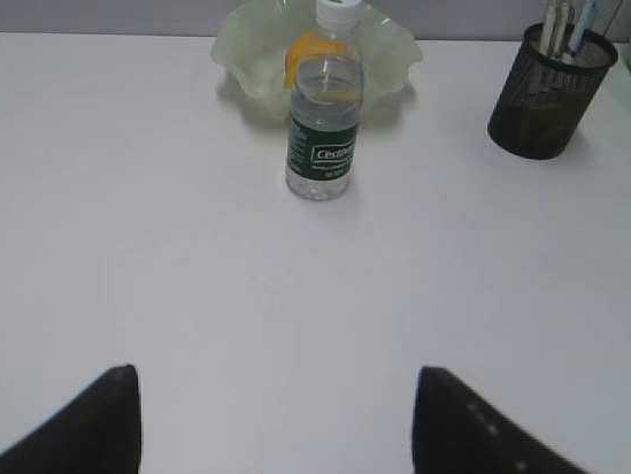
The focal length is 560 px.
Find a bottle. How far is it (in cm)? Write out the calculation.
Location: (328, 81)
Edge pixels: (291, 96), (361, 101)
Apparent size = √((361 − 291)² + (101 − 96)²) = 70 px
True size ≈ 5.5 cm
Distance = focal length × true size / apparent size = 560 × 5.5 / 70 = 44.0 cm
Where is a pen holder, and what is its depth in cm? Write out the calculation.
Location: (547, 92)
Edge pixels: (511, 71), (586, 108)
Apparent size = √((586 − 511)² + (108 − 71)²) = 84 px
True size ≈ 7.5 cm
Distance = focal length × true size / apparent size = 560 × 7.5 / 84 = 50.0 cm
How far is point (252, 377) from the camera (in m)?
0.38
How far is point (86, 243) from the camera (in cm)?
45.8
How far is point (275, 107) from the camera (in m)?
0.56
